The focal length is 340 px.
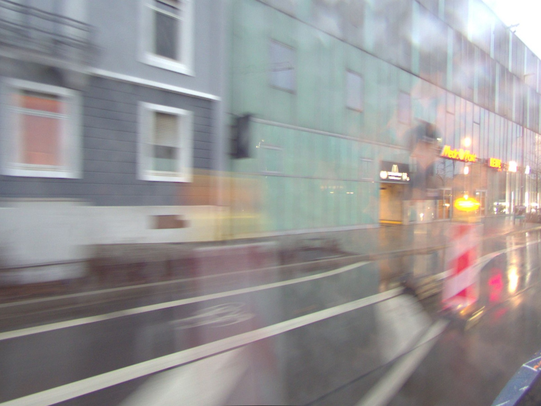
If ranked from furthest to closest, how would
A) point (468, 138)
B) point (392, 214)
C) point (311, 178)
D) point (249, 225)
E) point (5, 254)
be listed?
point (468, 138) > point (392, 214) > point (311, 178) > point (249, 225) > point (5, 254)

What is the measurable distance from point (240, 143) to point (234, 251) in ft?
15.6

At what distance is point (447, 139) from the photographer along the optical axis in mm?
24115

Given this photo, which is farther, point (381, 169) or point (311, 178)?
point (381, 169)

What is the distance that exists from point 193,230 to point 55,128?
494 cm

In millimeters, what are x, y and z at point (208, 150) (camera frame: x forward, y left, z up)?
(11680, 2172, 1774)

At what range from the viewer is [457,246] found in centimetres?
469

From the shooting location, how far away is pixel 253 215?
13.3m

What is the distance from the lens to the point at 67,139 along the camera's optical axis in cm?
898

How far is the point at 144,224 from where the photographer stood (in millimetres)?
10295

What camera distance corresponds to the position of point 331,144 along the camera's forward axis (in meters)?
16.1

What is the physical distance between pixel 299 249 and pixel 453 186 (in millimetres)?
20071

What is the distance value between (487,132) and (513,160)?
21.1ft

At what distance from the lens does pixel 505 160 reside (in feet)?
102

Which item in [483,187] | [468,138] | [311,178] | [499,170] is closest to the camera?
[311,178]

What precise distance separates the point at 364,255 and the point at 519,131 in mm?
34494

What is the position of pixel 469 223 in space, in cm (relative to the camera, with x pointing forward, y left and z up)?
(463, -271, -27)

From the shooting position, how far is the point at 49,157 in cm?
891

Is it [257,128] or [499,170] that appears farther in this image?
[499,170]

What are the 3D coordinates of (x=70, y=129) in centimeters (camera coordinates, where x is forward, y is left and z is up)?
(898, 544, 193)

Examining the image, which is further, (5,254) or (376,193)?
(376,193)

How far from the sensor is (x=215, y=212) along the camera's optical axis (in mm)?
11874

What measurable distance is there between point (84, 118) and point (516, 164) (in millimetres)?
37903
